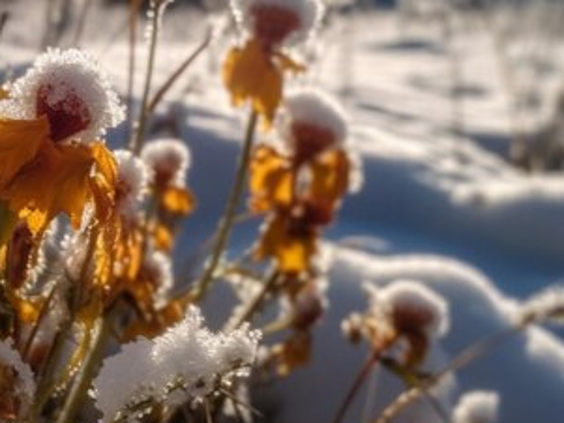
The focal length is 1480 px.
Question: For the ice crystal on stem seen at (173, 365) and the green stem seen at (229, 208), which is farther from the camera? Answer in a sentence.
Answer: The green stem is deeper.

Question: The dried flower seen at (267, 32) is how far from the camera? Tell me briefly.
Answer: Somewhere near 18.7 inches.

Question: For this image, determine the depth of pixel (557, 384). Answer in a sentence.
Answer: That's 24.0 inches.

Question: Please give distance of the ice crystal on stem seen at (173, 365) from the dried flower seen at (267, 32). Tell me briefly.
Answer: Best guess: 6.7 inches.

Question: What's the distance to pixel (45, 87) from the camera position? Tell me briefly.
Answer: Roughly 13.5 inches from the viewpoint.

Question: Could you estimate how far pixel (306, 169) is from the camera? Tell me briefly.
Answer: Close to 20.2 inches.

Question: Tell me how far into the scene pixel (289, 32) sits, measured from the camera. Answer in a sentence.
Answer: That's 18.6 inches.

